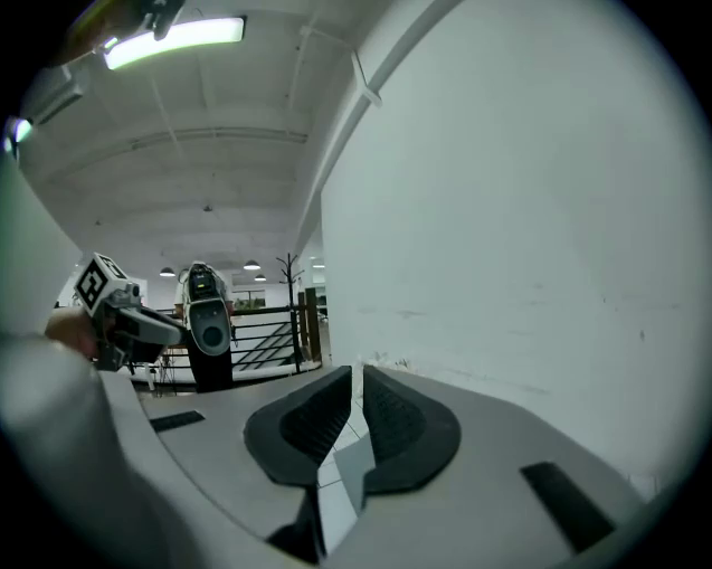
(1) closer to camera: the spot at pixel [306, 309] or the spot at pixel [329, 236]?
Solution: The spot at pixel [329, 236].
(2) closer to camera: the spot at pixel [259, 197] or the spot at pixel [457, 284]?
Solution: The spot at pixel [457, 284].
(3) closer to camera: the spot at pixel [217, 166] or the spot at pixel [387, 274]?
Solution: The spot at pixel [387, 274].
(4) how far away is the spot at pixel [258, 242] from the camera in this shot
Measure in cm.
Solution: 501 cm.
